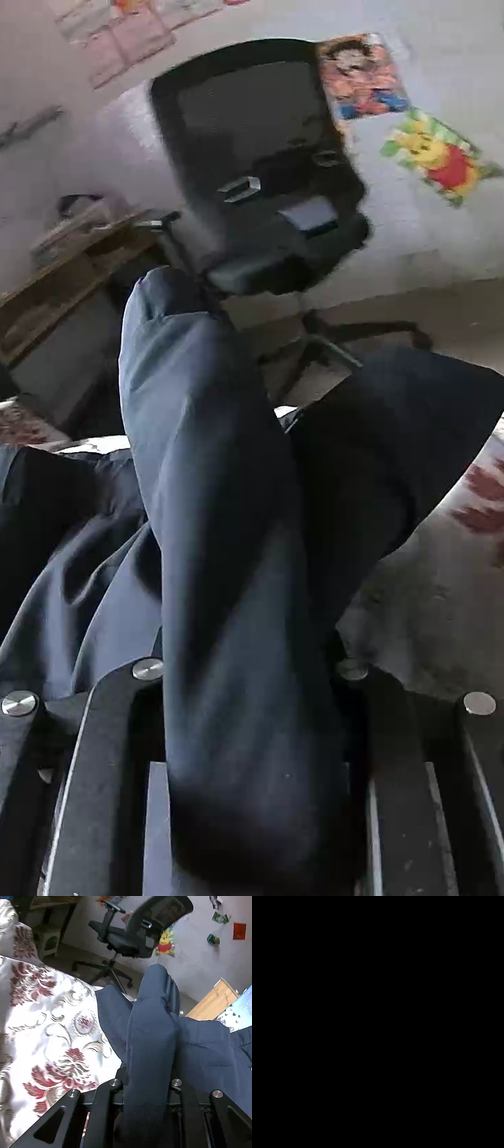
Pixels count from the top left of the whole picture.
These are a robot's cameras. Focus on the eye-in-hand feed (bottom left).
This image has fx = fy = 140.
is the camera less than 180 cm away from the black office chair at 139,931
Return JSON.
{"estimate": true}
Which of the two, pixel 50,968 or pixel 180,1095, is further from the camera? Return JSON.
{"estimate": "pixel 50,968"}
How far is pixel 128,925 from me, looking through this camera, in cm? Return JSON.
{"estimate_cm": 67.3}
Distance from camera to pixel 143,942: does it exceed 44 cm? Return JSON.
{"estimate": true}
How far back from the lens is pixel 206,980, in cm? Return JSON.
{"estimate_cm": 202.7}
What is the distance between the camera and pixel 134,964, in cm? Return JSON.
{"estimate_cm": 180.6}
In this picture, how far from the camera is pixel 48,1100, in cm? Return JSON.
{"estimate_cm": 18.4}
